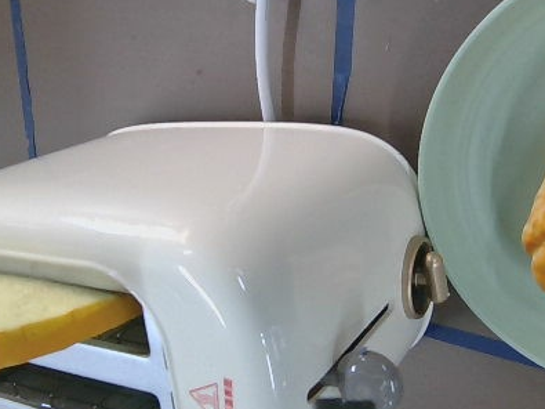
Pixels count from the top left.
Operator: Pixel <443, 113> — depth, in m?
Robot: 0.292 meters.
Operator: What's the straight distance from pixel <264, 118> over to pixel <443, 113>, in m?
Robot: 0.105 meters.
Operator: Estimate the camera's range to pixel <217, 383>. In m, please.
Robot: 0.219 meters.
Operator: what is distance between pixel <429, 319> and pixel <316, 326>
In m, please.
Robot: 0.149 meters.
Operator: depth from camera for pixel <309, 199>
In m, please.
Robot: 0.256 meters.
